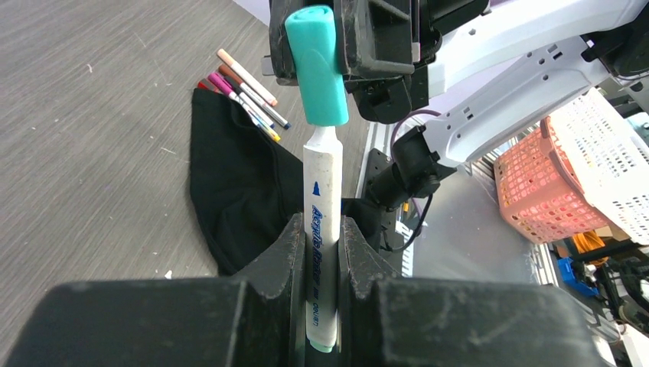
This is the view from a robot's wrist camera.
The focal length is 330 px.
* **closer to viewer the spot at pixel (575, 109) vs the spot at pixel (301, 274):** the spot at pixel (301, 274)
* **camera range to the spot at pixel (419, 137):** 468 mm
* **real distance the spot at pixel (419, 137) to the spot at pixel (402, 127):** 273 mm
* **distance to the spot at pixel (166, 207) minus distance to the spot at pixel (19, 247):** 86 mm
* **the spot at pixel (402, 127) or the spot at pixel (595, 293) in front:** the spot at pixel (402, 127)
